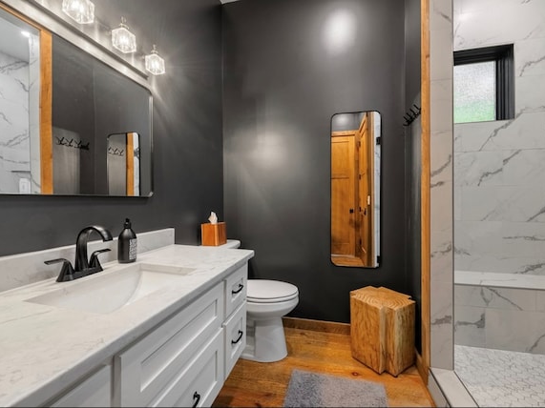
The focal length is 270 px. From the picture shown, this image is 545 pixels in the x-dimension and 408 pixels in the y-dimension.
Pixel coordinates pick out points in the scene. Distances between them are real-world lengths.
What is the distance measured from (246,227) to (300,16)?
1756 millimetres

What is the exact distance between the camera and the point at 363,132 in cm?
205

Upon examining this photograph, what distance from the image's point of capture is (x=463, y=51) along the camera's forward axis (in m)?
2.07

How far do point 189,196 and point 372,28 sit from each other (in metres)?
1.84

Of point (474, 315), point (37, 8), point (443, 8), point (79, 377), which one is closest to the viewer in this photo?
point (79, 377)

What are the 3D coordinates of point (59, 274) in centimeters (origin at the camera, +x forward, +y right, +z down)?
(93, -73, 24)

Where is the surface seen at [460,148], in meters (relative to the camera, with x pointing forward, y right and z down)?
(2.07, 1.45, -0.43)

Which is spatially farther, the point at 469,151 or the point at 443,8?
the point at 469,151

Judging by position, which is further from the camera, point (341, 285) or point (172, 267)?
point (341, 285)

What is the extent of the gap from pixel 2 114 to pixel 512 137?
2821 millimetres

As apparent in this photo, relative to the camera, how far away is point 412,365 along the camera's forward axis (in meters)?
1.65

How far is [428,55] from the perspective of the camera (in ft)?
4.76

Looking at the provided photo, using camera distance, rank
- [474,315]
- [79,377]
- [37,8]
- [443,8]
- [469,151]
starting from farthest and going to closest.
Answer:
[469,151]
[474,315]
[443,8]
[37,8]
[79,377]

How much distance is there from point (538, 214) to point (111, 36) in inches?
112

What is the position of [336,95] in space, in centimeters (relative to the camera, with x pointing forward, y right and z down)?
(209, 50, -84)

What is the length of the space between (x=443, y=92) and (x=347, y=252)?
1.21m

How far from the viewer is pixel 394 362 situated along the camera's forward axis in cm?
155

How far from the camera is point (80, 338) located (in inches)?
20.6

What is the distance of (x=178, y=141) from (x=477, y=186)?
2202mm

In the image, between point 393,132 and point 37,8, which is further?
point 393,132

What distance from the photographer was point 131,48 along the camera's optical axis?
4.33 ft

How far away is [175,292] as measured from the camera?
0.78m

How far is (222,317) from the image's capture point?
108cm
